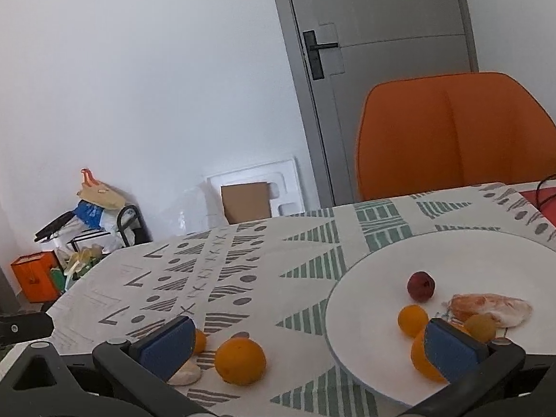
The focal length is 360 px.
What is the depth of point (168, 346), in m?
0.107
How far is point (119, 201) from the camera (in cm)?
170.3
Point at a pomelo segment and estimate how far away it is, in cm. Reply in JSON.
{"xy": [490, 308], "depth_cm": 23.8}
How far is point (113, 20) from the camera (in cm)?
140.1
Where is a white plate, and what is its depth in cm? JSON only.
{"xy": [513, 262], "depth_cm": 27.4}
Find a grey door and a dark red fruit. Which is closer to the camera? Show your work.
Grey door: at (374, 3), depth ~ 134.8 cm
Dark red fruit: at (421, 287), depth ~ 28.5 cm
Comparison: 28.5 < 134.8
Closer to the camera: dark red fruit
